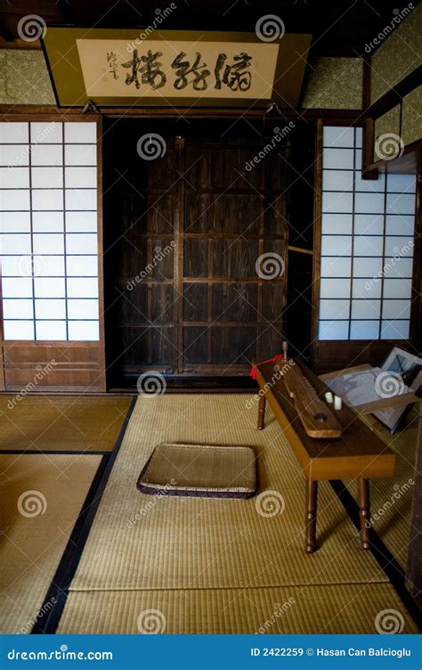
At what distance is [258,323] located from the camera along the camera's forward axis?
17.7 ft

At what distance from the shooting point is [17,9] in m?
3.89

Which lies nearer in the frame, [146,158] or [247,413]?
[247,413]

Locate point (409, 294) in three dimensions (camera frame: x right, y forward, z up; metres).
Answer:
(1.95, 4.93, 0.40)

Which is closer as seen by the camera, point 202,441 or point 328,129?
point 202,441

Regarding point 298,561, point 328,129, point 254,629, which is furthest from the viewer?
point 328,129

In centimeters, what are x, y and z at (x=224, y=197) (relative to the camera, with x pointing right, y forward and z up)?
(14, 523, 143)

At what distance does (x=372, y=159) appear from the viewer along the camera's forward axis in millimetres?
4500

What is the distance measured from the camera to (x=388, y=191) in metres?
4.79

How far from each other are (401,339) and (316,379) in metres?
2.16

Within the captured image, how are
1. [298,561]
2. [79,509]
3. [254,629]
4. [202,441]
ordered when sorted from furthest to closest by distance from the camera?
[202,441], [79,509], [298,561], [254,629]

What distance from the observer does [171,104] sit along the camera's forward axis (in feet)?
14.5

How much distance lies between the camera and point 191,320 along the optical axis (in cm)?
536

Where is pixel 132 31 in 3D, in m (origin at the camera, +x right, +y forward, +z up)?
(-0.61, 3.92, 2.36)

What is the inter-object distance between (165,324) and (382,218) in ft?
7.96

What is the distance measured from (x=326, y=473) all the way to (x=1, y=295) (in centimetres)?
371

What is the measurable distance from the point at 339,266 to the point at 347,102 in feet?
4.87

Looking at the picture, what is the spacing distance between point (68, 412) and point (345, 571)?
104 inches

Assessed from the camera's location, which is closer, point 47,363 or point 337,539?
point 337,539

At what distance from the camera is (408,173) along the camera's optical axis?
4699 millimetres

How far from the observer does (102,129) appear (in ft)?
14.8

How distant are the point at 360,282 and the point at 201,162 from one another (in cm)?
202

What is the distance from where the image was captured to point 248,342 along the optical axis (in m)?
5.44
